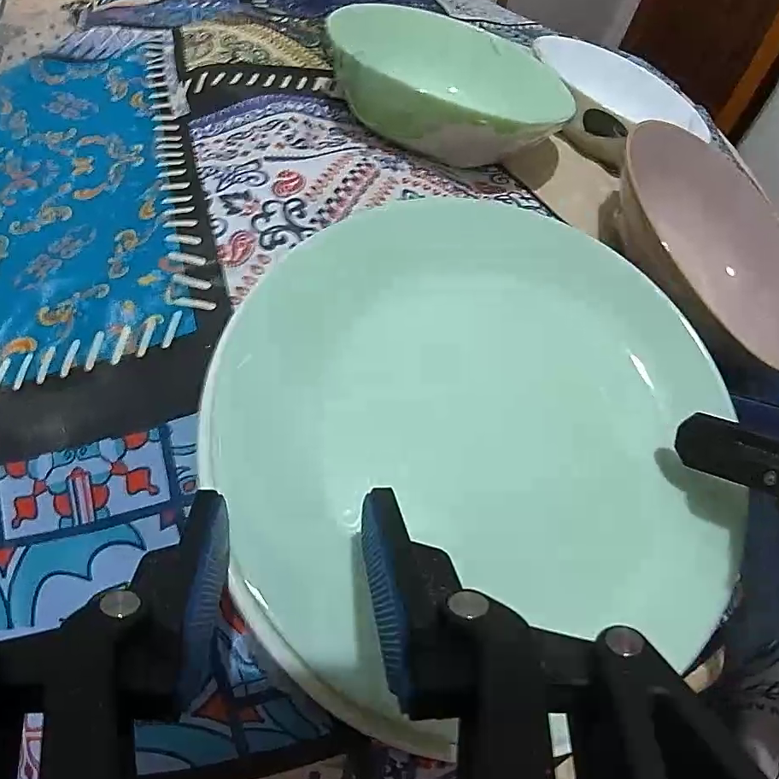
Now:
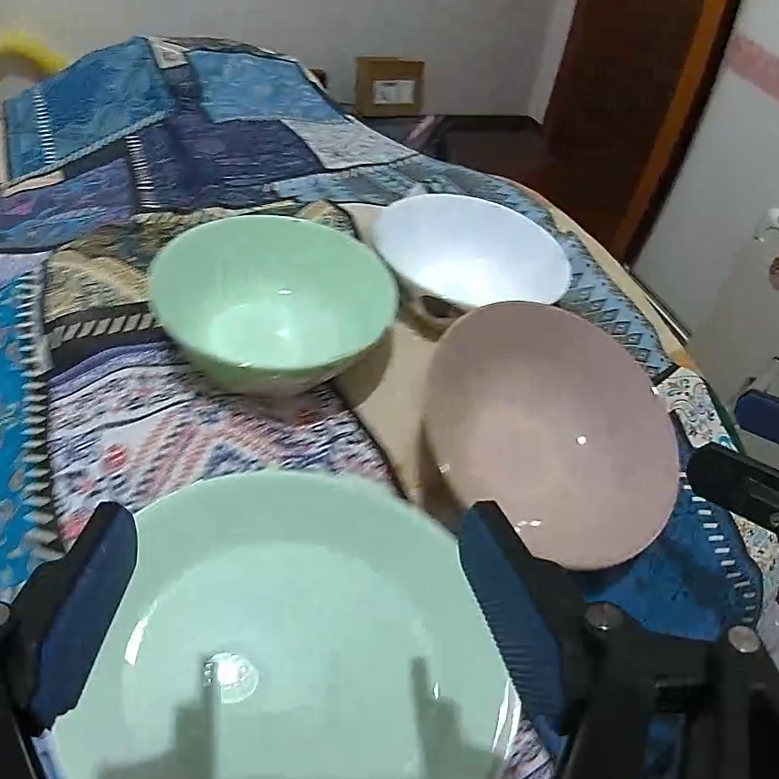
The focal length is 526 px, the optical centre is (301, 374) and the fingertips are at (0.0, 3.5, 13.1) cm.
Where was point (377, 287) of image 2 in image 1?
[549, 83]
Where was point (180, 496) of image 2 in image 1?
[386, 214]
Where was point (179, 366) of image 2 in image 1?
[342, 124]
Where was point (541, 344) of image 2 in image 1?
[699, 176]
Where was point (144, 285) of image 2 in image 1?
[299, 51]
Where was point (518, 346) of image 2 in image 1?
[681, 170]
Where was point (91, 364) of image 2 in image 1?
[243, 108]
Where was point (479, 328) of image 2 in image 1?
[653, 139]
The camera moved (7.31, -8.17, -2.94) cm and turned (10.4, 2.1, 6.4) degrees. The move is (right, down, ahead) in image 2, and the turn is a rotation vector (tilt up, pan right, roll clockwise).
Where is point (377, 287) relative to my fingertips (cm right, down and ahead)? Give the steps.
Match in image 1: (549, 83)
Lens distortion: too large to triangulate
Estimated depth: about 31.4 cm
Right of the camera = (x - centre x) * depth / focal length = (377 - 301) * 31.4 / 526 = 4.5 cm
Down from the camera = (y - centre y) * depth / focal length = (287 - 374) * 31.4 / 526 = -5.2 cm
Offset = (right, down, depth) - fingertips = (4.5, -5.2, 31.4) - (0.0, 3.5, 13.1) = (4.5, -8.7, 18.3) cm
If I closed now, would that point be between the fingertips? no
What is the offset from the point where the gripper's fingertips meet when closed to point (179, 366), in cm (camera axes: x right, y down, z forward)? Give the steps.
Match in image 1: (342, 124)
Lens distortion: too large to triangulate
Estimated depth: about 30.9 cm
Right of the camera = (x - centre x) * depth / focal length = (179 - 301) * 30.9 / 526 = -7.2 cm
Down from the camera = (y - centre y) * depth / focal length = (366 - 374) * 30.9 / 526 = -0.5 cm
Offset = (right, down, depth) - fingertips = (-7.2, -0.5, 30.9) - (0.0, 3.5, 13.1) = (-7.2, -4.0, 17.8) cm
If I closed now, would that point be between the fingertips? no
